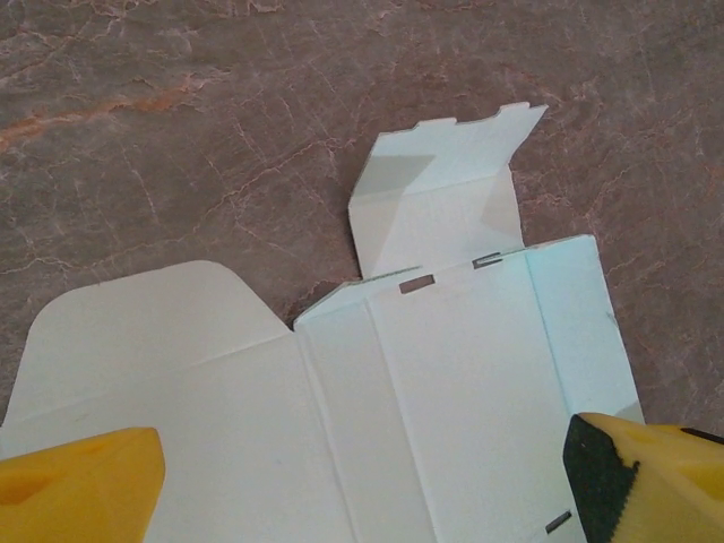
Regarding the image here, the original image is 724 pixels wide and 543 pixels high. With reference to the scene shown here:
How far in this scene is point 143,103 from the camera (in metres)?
0.171

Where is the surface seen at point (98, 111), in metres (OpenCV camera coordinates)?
(-0.096, -0.060, 0.164)

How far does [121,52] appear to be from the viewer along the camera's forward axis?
0.555 ft

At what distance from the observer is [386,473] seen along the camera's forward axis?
198 mm

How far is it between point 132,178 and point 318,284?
0.084m

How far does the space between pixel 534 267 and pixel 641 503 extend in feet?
0.631

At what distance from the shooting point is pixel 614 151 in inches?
11.42

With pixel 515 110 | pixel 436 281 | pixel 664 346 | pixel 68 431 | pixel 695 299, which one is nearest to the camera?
pixel 68 431

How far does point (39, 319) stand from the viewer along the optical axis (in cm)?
15.0

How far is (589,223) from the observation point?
27.2 centimetres

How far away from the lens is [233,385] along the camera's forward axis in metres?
0.174

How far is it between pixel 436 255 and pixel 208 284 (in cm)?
10.9

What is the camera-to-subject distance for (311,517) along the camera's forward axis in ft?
0.596

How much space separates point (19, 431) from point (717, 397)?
40.2cm

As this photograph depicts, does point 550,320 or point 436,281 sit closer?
point 436,281

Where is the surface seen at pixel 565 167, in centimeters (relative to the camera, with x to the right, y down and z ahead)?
(12.6, -6.3, 26.8)

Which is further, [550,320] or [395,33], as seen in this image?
[550,320]
